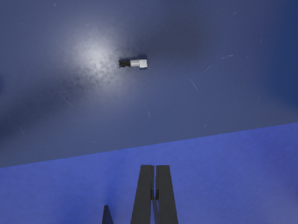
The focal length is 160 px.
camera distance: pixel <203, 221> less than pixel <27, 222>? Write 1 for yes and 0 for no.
0
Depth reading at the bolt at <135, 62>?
12 inches.
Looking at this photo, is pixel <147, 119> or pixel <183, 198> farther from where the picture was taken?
Pixel <183, 198>.
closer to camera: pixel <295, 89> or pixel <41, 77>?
Pixel <41, 77>.
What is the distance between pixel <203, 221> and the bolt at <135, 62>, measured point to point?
85 inches.
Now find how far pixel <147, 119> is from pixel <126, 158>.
41 inches.
